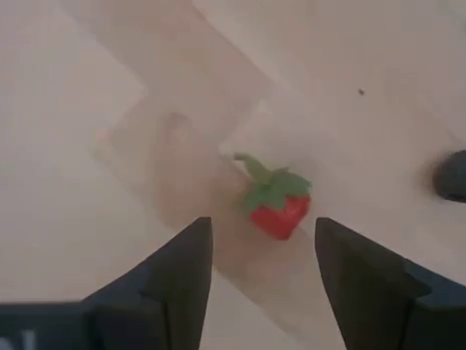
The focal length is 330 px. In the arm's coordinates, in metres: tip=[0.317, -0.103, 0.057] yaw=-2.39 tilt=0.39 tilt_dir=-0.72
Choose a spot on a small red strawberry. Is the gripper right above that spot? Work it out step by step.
Small red strawberry: at (277, 209)
Spot straight below the gripper: (265, 223)
Error right in the image: about 0.005 m
Error up in the image: about 0.007 m
Image right, in the arm's axes = (cos(yaw), sin(yaw)) = (cos(-2.39), sin(-2.39)) = (-0.731, -0.683)
Image up, in the arm's axes = (-sin(yaw), cos(yaw)) = (0.683, -0.731)
Move = error right * image right + error up * image up = 0.005 * (-0.731, -0.683) + 0.007 * (0.683, -0.731) = (0.001, -0.009) m
New position = tip + move = (0.317, -0.103) + (0.001, -0.009) = (0.318, -0.112) m
Distance to move = sqrt(0.001^2 + (-0.009)^2) = 0.009 m
Lined up (within 0.02 m)? 0.009 < 0.02, so yes
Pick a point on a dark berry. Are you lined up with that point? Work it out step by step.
Dark berry: at (462, 176)
Spot straight below the gripper: (265, 223)
Error right in the image: about 0.101 m
Error up in the image: about 0.023 m
Image right, in the arm's axes = (cos(yaw), sin(yaw)) = (cos(-2.39), sin(-2.39)) = (-0.731, -0.683)
Image up, in the arm's axes = (-sin(yaw), cos(yaw)) = (0.683, -0.731)
Move = error right * image right + error up * image up = 0.101 * (-0.731, -0.683) + 0.023 * (0.683, -0.731) = (-0.058, -0.086) m
New position = tip + move = (0.317, -0.103) + (-0.058, -0.086) = (0.259, -0.189) m
Distance to move = sqrt((-0.058)^2 + (-0.086)^2) = 0.104 m
Lined up (within 0.02 m)? 0.104 >= 0.02, so no
